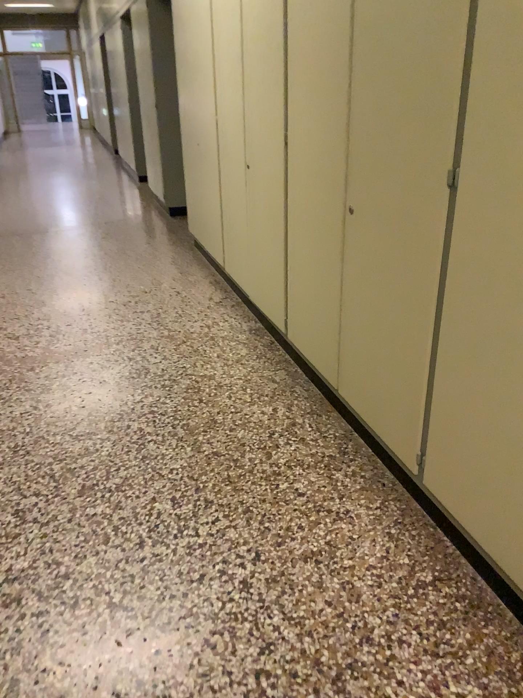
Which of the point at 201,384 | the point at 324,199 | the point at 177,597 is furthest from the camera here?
the point at 201,384

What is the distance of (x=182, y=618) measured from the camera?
5.47 feet

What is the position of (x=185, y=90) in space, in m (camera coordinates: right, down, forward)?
(-0.62, -2.06, 4.73)

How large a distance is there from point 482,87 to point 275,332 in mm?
2130

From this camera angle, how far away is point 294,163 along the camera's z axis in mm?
2627

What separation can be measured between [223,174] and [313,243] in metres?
1.49

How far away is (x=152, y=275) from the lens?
4523 mm

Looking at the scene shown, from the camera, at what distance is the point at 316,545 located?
191 cm

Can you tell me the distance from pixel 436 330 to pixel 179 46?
4.02 meters

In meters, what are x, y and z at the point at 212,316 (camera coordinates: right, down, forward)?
(-0.31, -0.16, 3.79)

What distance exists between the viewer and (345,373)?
244 cm

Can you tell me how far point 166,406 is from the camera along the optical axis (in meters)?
2.77

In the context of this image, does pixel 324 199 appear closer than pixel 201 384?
Yes

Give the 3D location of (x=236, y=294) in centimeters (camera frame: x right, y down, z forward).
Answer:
(-17, -33, 409)

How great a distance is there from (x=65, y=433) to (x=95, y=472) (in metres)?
0.36

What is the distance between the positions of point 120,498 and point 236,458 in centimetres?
49

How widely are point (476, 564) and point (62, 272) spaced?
3804 millimetres

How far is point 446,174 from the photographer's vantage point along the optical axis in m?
1.57

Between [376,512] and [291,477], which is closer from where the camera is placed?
[376,512]

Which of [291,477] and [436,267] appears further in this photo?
[291,477]

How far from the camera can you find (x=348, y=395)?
2455 mm

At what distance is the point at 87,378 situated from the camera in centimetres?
305

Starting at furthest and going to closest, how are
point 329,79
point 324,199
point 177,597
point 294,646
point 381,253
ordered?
1. point 324,199
2. point 329,79
3. point 381,253
4. point 177,597
5. point 294,646
